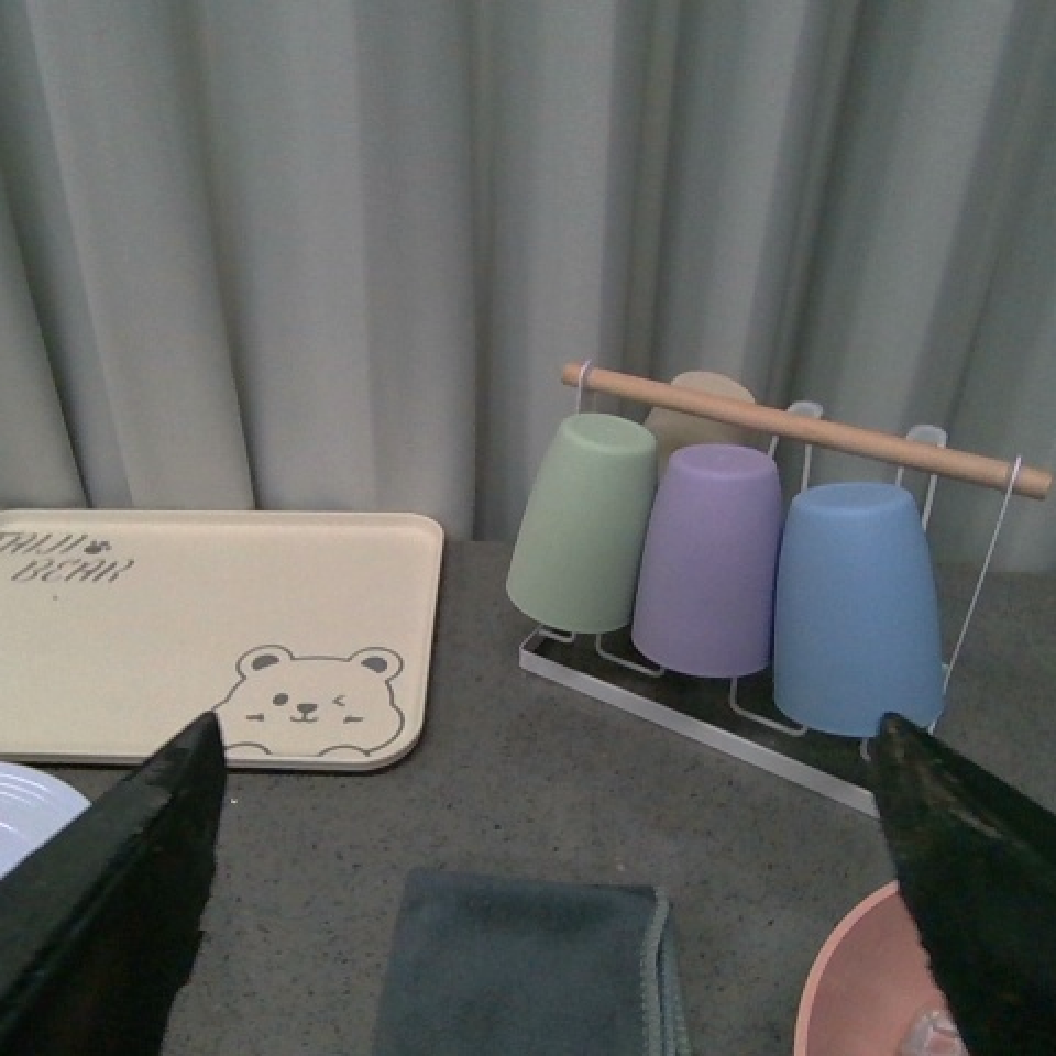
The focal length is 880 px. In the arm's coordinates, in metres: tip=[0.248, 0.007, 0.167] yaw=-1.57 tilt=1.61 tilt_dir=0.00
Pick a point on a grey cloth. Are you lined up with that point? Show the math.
Grey cloth: at (526, 969)
Spot straight below the gripper: below the picture
Offset right in the picture ≈ 0.013 m
Offset up in the picture ≈ 0.160 m
Picture right, in the arm's axes = (cos(yaw), sin(yaw)) = (cos(-1.57), sin(-1.57)) = (0.001, -1.000)
Picture up, in the arm's axes = (-sin(yaw), cos(yaw)) = (1.000, 0.001)
Move = offset right * picture right + offset up * picture up = 0.013 * (0.001, -1.000) + 0.160 * (1.000, 0.001) = (0.160, -0.013) m
Target = tip + move = (0.248, 0.007) + (0.160, -0.013) = (0.408, -0.006) m
Length of the move = sqrt(0.160^2 + (-0.013)^2) = 0.161 m
Lined up (within 0.02 m)? 0.161 >= 0.02, so no
